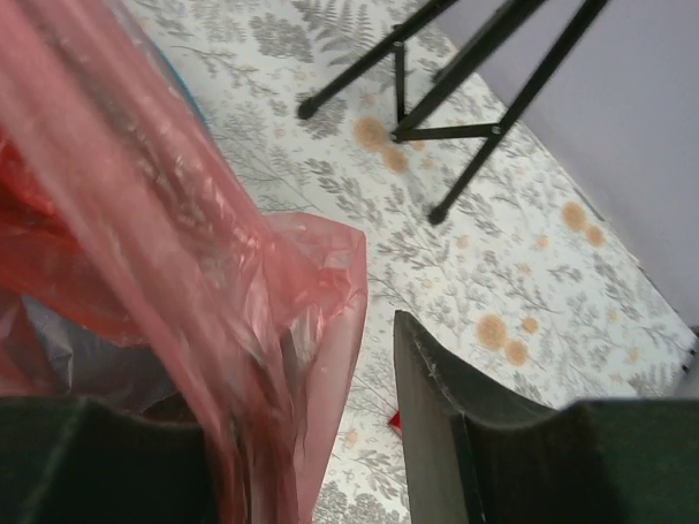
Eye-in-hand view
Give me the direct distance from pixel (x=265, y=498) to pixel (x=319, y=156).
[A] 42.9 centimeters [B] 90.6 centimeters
[A] 42.9 centimeters

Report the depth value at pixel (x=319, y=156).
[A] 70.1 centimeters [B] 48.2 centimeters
[B] 48.2 centimeters

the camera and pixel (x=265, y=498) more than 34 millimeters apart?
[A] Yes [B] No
[A] Yes

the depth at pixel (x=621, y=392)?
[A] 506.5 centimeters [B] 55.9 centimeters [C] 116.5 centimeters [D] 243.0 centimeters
[B] 55.9 centimeters

